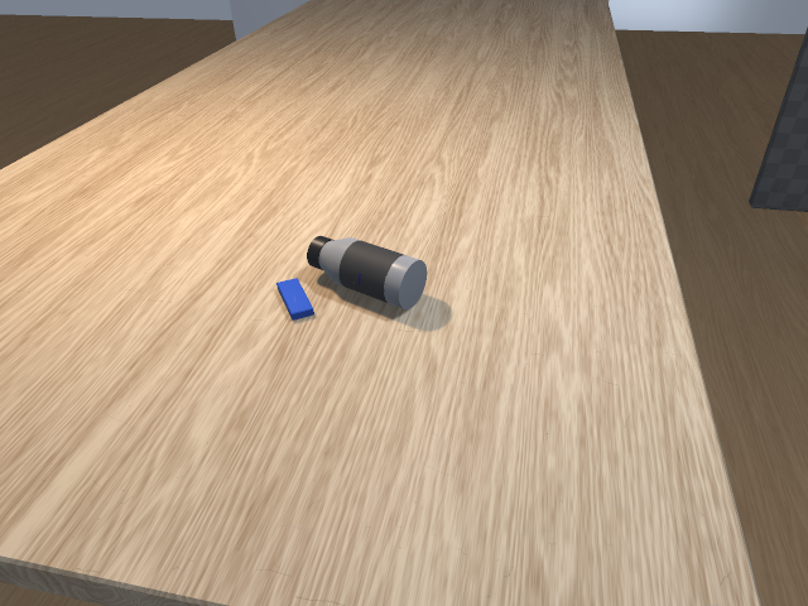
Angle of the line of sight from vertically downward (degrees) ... 54 deg
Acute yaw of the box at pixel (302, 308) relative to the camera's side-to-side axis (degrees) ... 67 deg
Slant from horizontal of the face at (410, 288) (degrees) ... 90 deg
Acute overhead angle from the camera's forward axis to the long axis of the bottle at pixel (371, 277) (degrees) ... 56 deg
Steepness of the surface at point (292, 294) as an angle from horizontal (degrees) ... 1 deg
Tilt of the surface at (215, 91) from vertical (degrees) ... 90 deg
